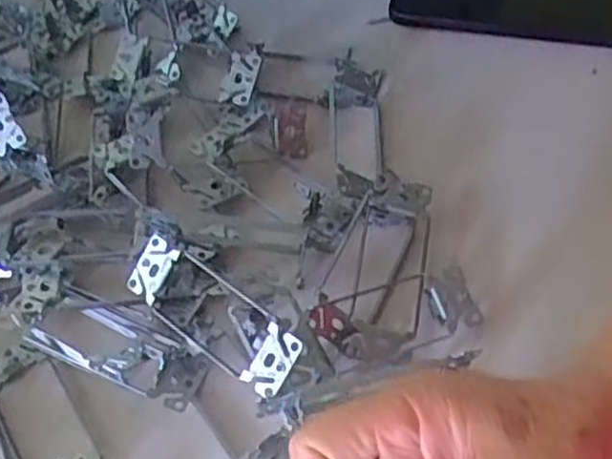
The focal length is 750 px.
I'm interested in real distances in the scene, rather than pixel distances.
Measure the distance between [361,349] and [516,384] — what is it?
11.4 centimetres

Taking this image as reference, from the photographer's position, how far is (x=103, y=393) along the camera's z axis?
39.4 centimetres

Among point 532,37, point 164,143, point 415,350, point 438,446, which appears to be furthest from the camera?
point 532,37

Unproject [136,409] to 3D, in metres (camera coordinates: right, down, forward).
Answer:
(-0.086, 0.092, 0.385)

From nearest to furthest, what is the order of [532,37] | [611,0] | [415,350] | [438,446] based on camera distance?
[438,446]
[415,350]
[532,37]
[611,0]

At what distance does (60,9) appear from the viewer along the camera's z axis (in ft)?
1.870

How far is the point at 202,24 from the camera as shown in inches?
21.20

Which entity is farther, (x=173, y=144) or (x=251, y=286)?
(x=173, y=144)

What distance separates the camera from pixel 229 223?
440mm

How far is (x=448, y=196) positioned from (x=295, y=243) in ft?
0.333

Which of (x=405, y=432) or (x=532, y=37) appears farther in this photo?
(x=532, y=37)

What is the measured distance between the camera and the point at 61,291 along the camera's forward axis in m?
0.406

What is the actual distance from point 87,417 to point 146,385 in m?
0.038

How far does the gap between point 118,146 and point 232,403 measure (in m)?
0.178

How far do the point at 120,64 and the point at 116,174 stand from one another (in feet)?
0.339

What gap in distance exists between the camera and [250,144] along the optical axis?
1.541ft

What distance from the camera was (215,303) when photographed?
41.4cm

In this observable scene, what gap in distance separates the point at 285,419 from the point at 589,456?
146mm

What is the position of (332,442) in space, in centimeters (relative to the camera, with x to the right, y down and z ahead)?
(1.0, 7.7, 27.2)

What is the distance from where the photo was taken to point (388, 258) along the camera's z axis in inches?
16.52

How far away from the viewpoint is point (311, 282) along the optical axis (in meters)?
0.421

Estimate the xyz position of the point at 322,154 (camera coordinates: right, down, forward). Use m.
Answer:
(0.010, -0.047, 0.472)

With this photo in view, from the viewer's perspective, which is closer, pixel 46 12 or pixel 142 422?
pixel 142 422
